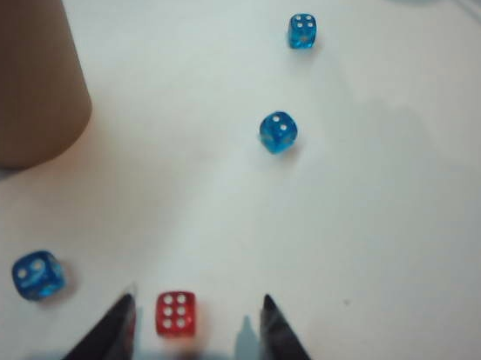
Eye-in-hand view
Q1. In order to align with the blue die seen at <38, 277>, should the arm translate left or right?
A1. left

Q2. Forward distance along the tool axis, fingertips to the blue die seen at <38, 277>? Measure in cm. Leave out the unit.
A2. 2.4

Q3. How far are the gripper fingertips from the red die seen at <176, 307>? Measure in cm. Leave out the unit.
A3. 2.7

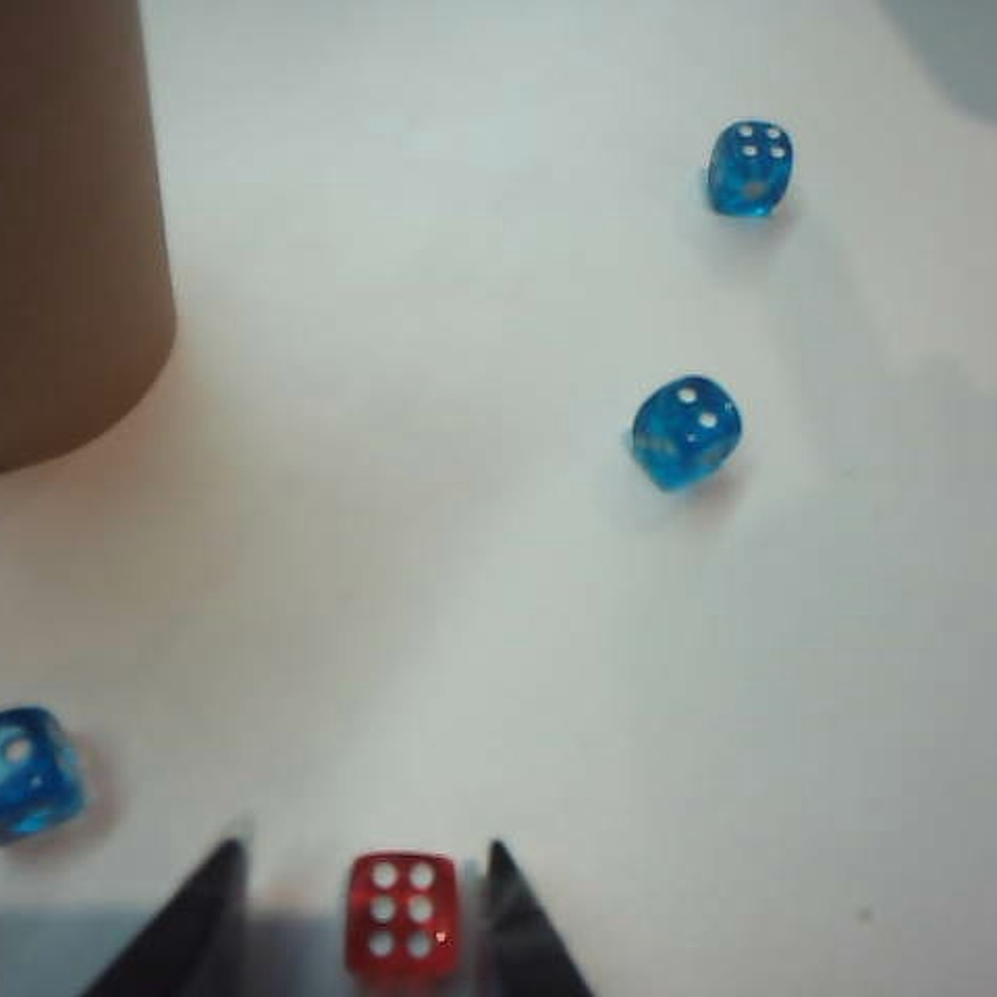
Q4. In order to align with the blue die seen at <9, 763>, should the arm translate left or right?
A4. left

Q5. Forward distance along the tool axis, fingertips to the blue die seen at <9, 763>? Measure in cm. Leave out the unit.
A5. 1.2

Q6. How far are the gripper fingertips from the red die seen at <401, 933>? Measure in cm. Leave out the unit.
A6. 0.8

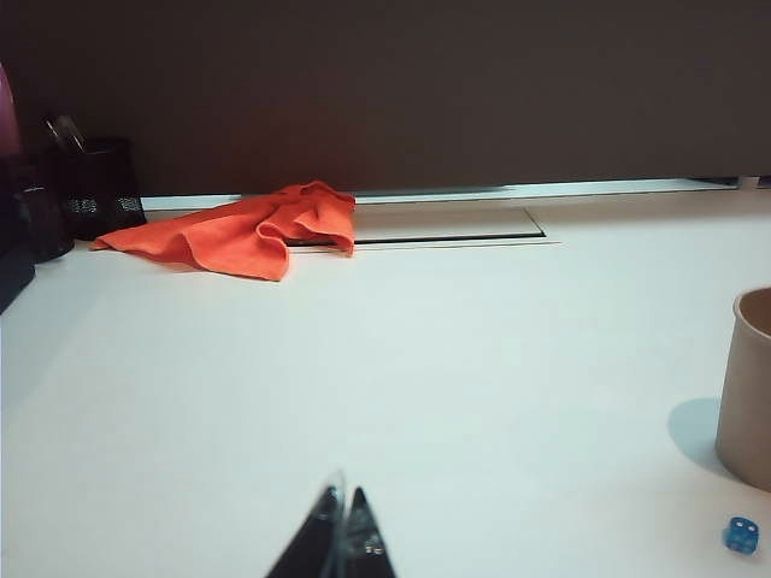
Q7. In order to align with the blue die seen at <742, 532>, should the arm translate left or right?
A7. right

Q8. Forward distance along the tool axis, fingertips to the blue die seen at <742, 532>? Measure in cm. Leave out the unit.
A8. 10.7

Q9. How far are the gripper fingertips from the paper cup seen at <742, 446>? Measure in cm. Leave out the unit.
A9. 28.2

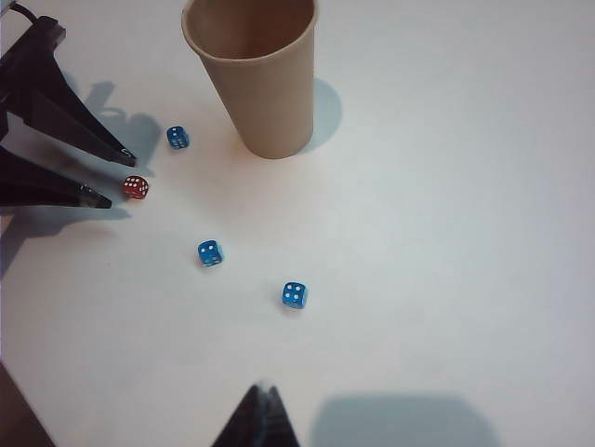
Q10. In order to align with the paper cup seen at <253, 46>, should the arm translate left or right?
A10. left

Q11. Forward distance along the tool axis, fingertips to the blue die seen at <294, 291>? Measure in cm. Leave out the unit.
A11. 11.8

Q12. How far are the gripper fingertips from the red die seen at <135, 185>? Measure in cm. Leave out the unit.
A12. 22.2

